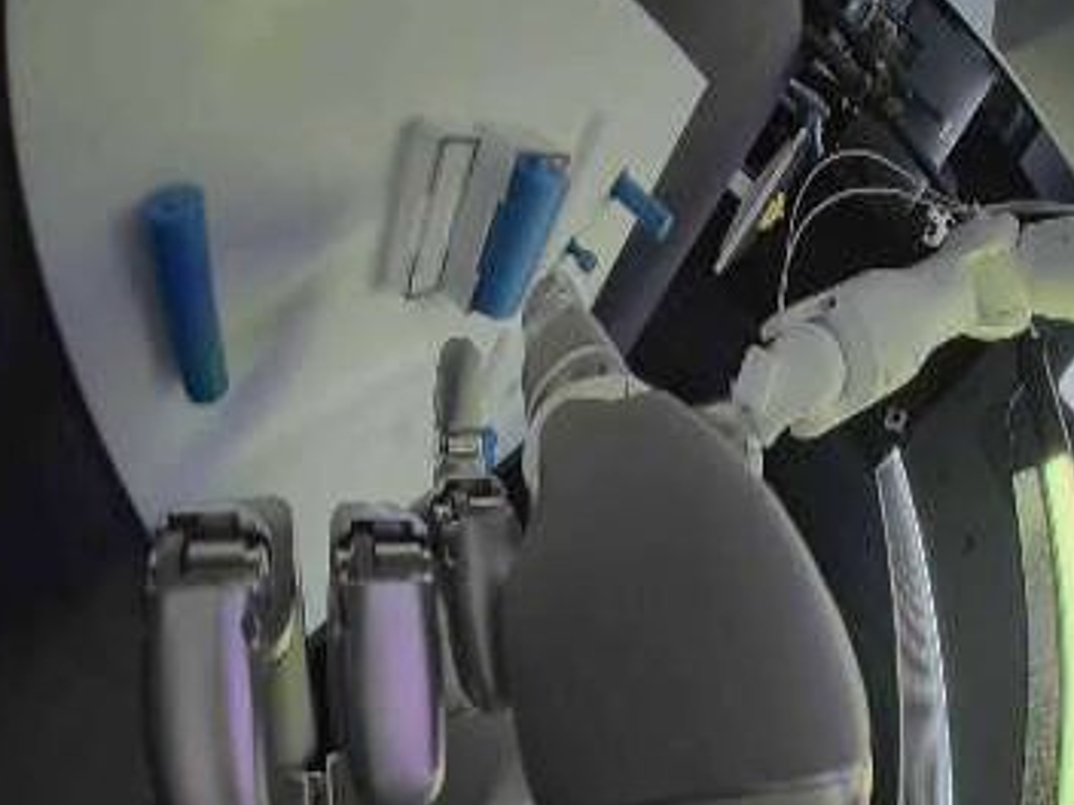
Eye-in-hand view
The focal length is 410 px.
Looking through the camera, the blue cylinder seen at [529, 211] is about 15 cm away.
